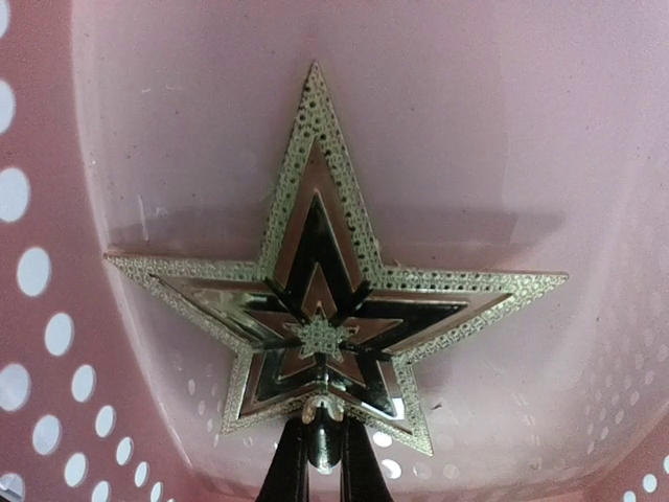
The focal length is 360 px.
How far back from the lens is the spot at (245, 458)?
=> Roughly 10.4 centimetres.
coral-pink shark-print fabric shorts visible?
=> No.
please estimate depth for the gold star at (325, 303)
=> Roughly 7.0 centimetres.
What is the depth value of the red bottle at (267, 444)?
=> No red bottle in view, so I can't say.
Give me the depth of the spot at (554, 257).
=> Roughly 6.3 centimetres.
